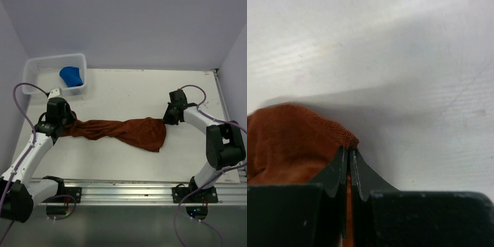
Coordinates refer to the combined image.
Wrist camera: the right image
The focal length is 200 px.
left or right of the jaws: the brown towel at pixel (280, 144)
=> left
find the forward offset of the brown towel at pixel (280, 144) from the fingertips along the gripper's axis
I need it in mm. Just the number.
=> 28
